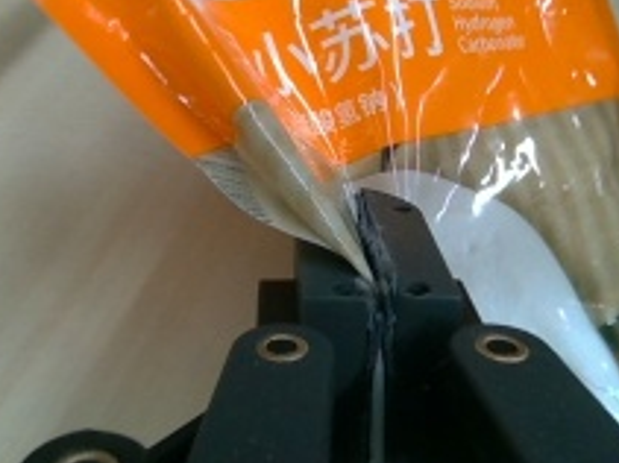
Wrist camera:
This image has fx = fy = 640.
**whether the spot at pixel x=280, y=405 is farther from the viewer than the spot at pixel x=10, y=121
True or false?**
false

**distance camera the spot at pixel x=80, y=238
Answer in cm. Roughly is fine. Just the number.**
14

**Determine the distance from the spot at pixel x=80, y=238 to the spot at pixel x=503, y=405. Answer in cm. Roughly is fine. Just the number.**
11

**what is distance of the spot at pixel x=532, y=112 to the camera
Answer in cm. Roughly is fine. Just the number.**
14

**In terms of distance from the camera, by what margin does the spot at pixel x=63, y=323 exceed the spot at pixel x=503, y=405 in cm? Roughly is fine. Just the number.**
7

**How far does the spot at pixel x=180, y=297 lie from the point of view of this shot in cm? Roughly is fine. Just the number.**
14

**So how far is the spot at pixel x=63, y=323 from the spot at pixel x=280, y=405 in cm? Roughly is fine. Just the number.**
8

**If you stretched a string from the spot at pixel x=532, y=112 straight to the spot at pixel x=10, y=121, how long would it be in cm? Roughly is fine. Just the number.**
12

